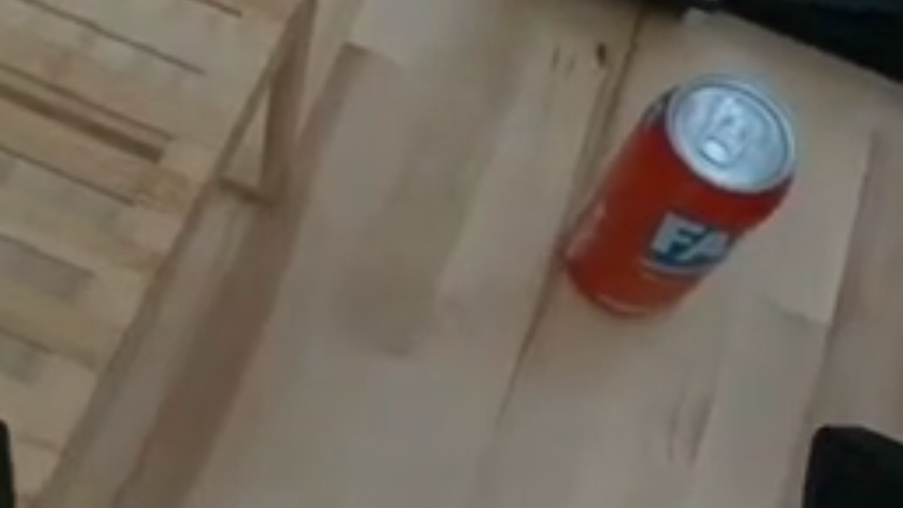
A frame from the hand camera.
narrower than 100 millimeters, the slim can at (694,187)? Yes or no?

Yes

